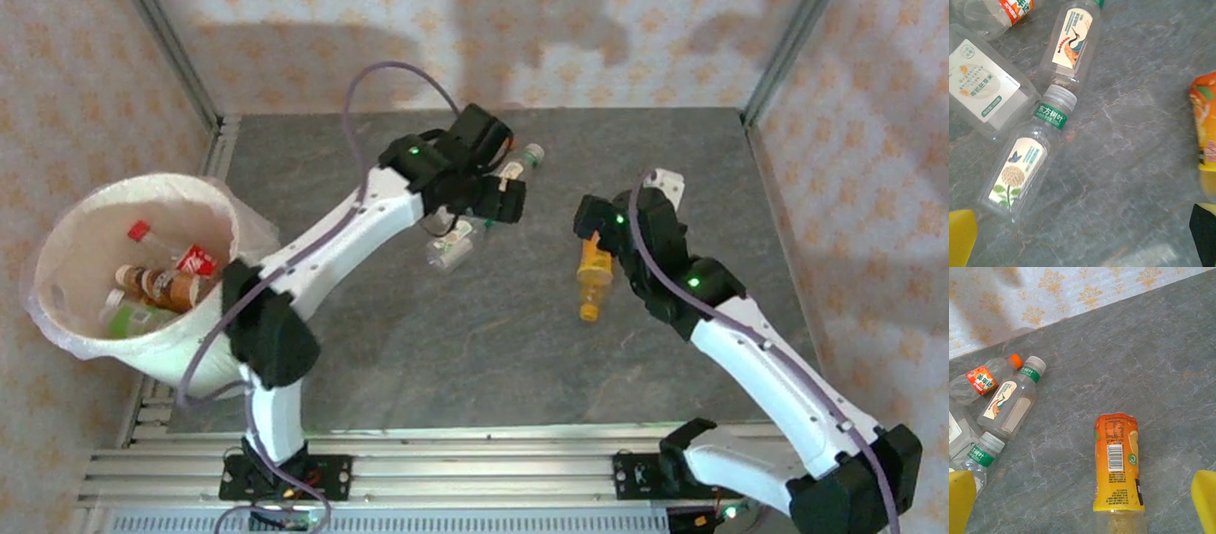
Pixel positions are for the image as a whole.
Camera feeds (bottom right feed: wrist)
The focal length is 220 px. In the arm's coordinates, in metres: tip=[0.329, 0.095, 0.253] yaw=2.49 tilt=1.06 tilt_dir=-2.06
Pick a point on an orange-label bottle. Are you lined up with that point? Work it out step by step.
Orange-label bottle: at (1118, 462)
Going straight down, the gripper lands at: (1128, 517)
Error right in the picture ~ -0.004 m
Error up in the picture ~ 0.060 m
Picture right, in the arm's axes = (cos(yaw), sin(yaw)) = (cos(2.49), sin(2.49)) = (-0.795, 0.606)
Picture up, in the arm's axes = (-sin(yaw), cos(yaw)) = (-0.606, -0.795)
Move = error right * picture right + error up * picture up = -0.004 * (-0.795, 0.606) + 0.060 * (-0.606, -0.795) = (-0.033, -0.050) m
New position = tip + move = (0.329, 0.095) + (-0.033, -0.050) = (0.296, 0.045) m
Distance to move = sqrt((-0.033)**2 + (-0.050)**2) = 0.060 m
Lined up (within 0.02 m)? 0.060 >= 0.02, so no
